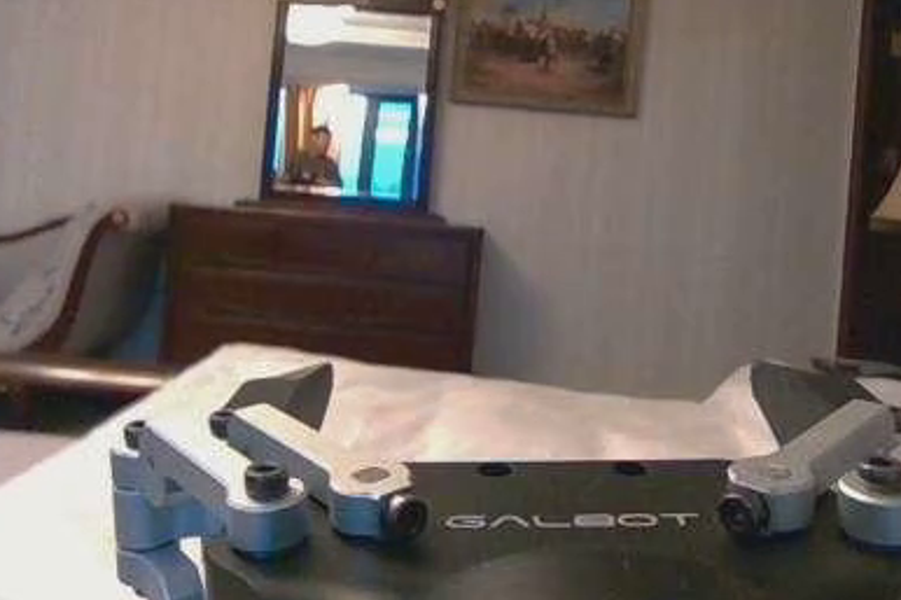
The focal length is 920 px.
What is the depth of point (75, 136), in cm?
375.0
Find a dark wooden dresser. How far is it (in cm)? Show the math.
Location: (353, 285)
Opposite edges: (168, 283), (476, 291)
Apparent size = √((476 − 168)² + (291 − 283)²) = 308 px
True size ≈ 110.6 cm
Depth = focal length × true size ÷ apparent size = 920 × 110.6 ÷ 308 = 330.4 cm
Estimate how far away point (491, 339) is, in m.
3.785
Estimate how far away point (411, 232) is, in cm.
331.6
